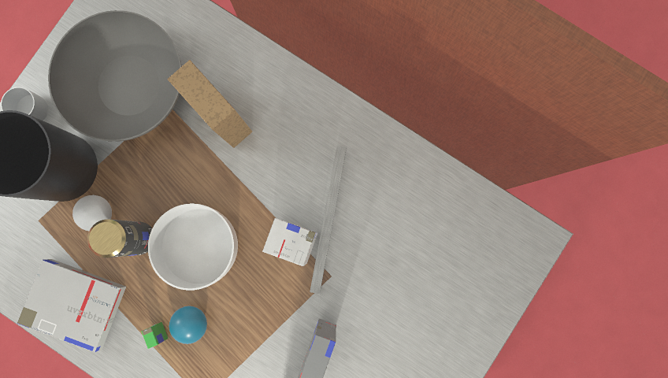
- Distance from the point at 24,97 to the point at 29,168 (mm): 120
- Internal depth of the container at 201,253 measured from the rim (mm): 51
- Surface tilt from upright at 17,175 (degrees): 1
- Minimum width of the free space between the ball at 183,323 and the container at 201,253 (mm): 28
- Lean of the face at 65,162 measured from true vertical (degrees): 1
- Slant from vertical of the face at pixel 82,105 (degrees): 50
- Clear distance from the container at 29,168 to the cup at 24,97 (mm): 28
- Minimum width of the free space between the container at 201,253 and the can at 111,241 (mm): 6
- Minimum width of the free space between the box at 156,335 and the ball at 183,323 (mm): 17
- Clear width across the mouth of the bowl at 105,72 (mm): 202
